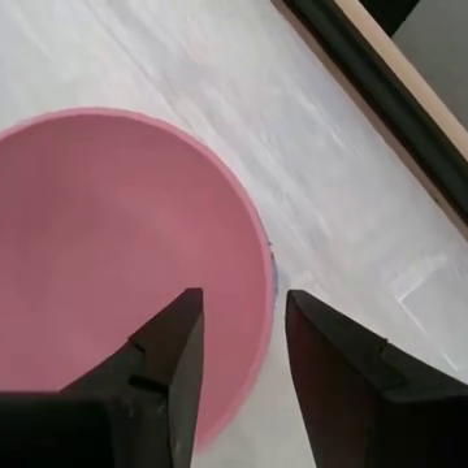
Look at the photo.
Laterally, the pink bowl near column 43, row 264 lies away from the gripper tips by four inches left.
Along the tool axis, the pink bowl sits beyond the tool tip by four inches.
